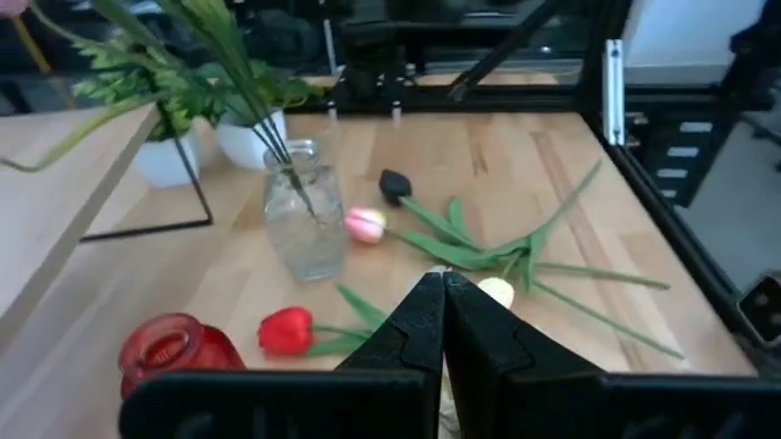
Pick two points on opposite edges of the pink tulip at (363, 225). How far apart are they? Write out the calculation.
Actual size ≈ 3.4 cm
Edge pixels: (360, 240), (368, 208)
Size in the image = √((368 − 360)² + (240 − 208)²) = 33 px
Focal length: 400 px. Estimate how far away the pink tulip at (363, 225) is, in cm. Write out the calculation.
Distance from the camera = focal length × actual size / size in the image = 400 × 3.4 / 33 = 41.2 cm
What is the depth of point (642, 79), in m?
0.682
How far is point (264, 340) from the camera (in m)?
0.315
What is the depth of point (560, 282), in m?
0.372
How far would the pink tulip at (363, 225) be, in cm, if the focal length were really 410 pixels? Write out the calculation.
Distance from the camera = focal length × actual size / size in the image = 410 × 3.4 / 33 = 42.2 cm
